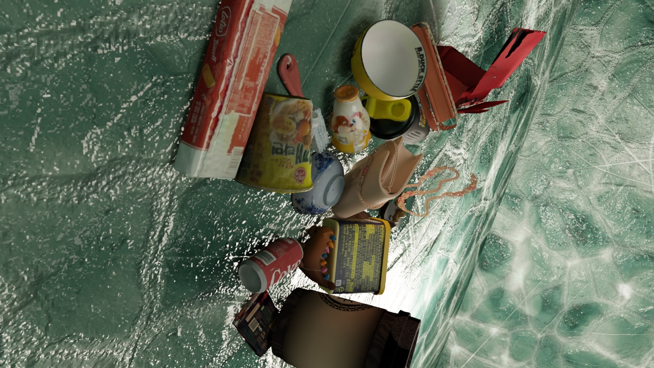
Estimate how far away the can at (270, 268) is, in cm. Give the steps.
Opposite edges: (242, 283), (300, 245)
Physical size ≈ 10.5 cm
Size in the image = √((300 − 242)² + (283 − 245)²) = 69 px
Focal length ≈ 470 px
Depth = focal length × physical size / size in the image = 470 × 10.5 / 69 = 71.5 cm
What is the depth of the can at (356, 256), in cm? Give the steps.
Opposite edges: (356, 219), (356, 293)
Physical size ≈ 13.3 cm
Size in the image = 293 − 219 = 74 px
Depth = focal length × physical size / size in the image = 470 × 13.3 / 74 = 84.5 cm
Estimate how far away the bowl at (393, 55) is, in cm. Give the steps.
Opposite edges: (388, 19), (388, 101)
Physical size ≈ 12.3 cm
Size in the image = 101 − 19 = 82 px
Depth = focal length × physical size / size in the image = 470 × 12.3 / 82 = 70.5 cm
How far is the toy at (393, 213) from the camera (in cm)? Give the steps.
Opposite edges: (386, 202), (399, 225)
Physical size ≈ 6.1 cm
Size in the image = √((399 − 386)² + (225 − 202)²) = 26 px
Depth = focal length × physical size / size in the image = 470 × 6.1 / 26 = 110.3 cm
